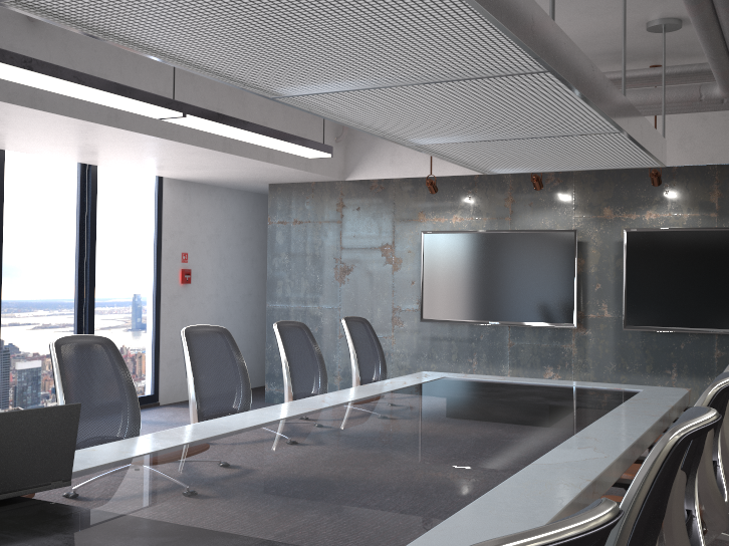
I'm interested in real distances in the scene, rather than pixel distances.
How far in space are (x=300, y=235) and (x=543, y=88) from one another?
631cm

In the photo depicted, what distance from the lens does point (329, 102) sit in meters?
4.38

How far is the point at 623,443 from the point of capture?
391cm

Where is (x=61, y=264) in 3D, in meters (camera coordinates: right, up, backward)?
(-2.98, 0.08, -8.68)

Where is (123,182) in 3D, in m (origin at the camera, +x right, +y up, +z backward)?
(-2.57, 0.97, -9.38)

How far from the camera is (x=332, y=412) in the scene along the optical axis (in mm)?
4675

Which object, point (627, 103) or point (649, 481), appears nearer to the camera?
point (649, 481)

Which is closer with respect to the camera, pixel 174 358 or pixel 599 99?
pixel 599 99

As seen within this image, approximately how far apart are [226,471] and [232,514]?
0.59m

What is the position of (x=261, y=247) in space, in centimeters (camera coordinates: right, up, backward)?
(-137, 34, -1180)

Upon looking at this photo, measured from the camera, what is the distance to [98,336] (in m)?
4.22

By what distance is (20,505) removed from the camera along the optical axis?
105 inches

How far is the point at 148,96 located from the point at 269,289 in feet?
17.1

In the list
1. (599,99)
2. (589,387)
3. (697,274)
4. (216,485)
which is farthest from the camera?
(697,274)

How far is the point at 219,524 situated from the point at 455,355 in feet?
22.7

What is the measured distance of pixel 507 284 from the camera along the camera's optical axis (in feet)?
29.3

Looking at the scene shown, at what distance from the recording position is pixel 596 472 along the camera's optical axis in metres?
3.30

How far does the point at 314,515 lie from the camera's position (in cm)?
264

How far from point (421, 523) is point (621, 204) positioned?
259 inches

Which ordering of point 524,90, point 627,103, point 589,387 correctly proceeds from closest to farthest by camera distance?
point 524,90, point 627,103, point 589,387

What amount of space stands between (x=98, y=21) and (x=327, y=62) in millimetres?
946

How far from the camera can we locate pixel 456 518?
8.61 feet

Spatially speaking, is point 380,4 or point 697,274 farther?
point 697,274
